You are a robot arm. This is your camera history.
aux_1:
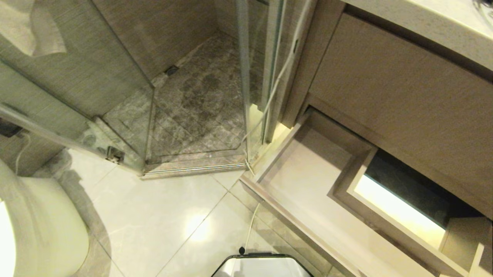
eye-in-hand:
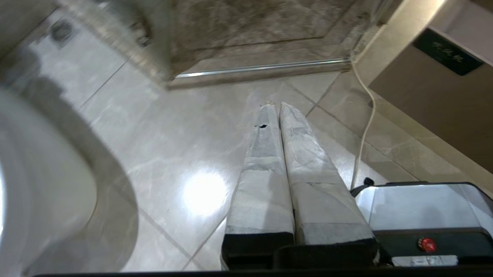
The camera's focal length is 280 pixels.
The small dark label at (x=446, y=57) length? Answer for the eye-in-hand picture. 0.100 m
